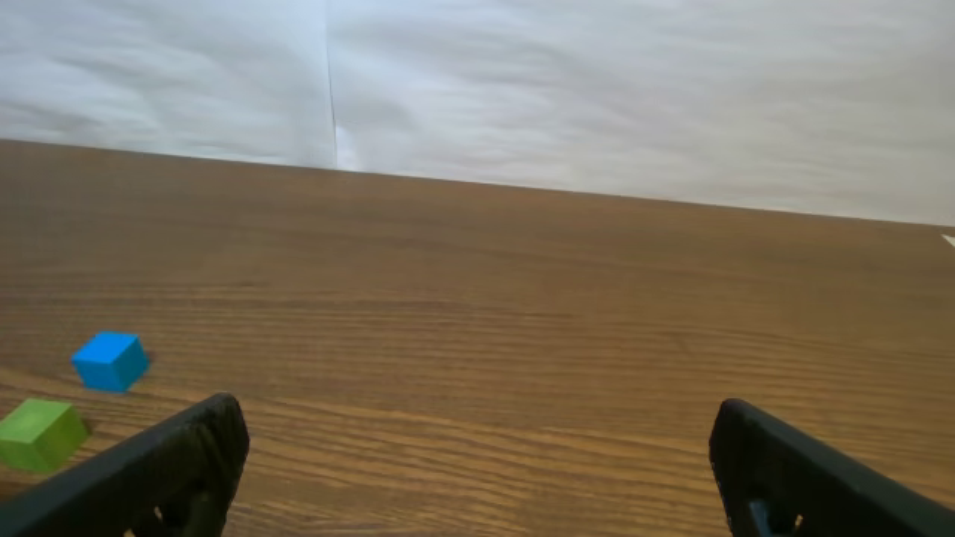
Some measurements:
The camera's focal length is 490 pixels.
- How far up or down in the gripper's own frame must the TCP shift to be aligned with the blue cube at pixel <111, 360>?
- For the arm to point straight at the blue cube at pixel <111, 360>, its up/down shift in the end effector's frame is 11.6 centimeters down.
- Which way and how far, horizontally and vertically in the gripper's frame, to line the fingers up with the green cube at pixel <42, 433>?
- The gripper should go 22.9 centimeters to the left and 12.0 centimeters down.
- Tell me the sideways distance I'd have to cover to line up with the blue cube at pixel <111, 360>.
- About 22.9 centimeters to the left.
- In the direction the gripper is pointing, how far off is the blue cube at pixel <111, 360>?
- Still 16.1 centimeters.
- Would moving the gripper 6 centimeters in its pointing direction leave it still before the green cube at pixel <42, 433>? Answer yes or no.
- yes
